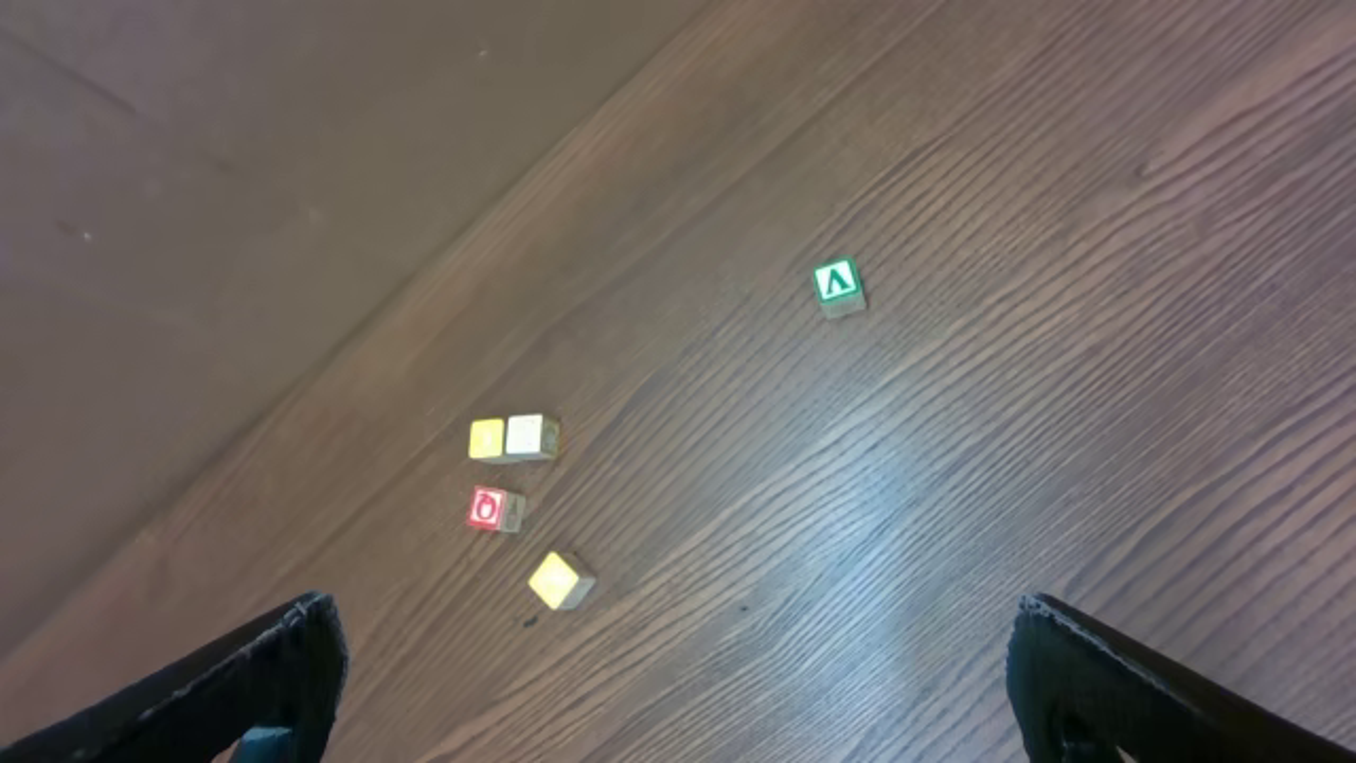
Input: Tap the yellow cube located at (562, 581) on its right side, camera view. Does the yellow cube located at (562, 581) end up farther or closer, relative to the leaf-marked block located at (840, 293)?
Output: farther
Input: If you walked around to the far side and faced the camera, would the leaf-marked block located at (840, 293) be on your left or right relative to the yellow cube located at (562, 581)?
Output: left
